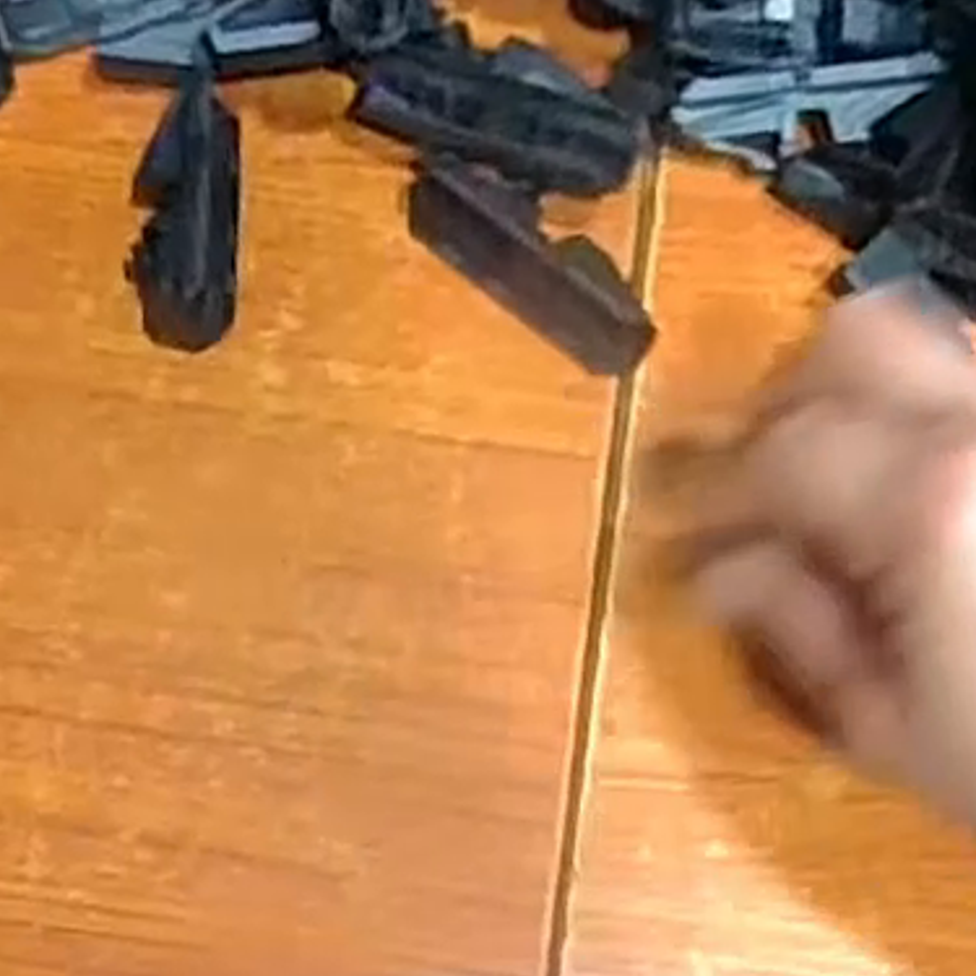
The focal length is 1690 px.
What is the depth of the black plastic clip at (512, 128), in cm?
43.2
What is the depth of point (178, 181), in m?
0.42
